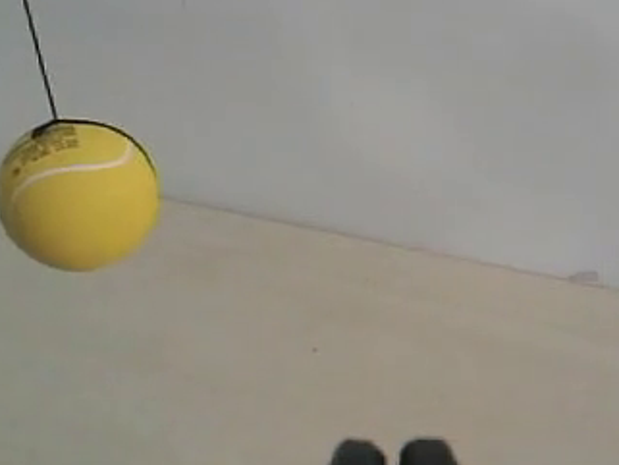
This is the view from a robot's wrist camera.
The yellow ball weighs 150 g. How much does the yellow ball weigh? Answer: The yellow ball weighs 150 g.
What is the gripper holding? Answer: Nothing
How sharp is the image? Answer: The image is somewhat soft and low in resolution.
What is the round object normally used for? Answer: Playing games or sports
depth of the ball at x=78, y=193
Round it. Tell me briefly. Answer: Its depth is about 0.36m.
